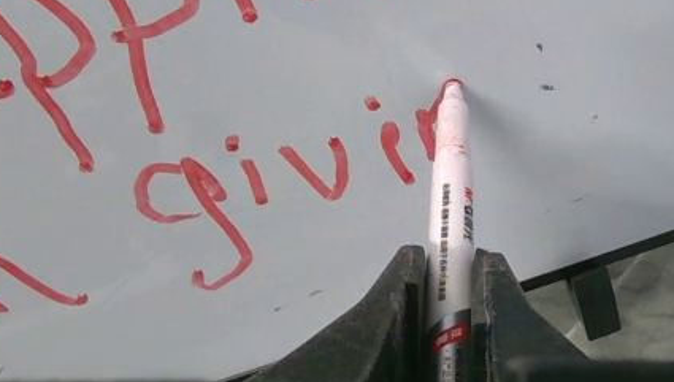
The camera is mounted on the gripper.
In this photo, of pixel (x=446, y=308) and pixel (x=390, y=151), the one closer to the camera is pixel (x=446, y=308).
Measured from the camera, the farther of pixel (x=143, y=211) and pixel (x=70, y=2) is pixel (x=143, y=211).
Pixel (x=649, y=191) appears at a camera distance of 21 cm.
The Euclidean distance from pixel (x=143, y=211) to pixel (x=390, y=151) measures 7 cm.
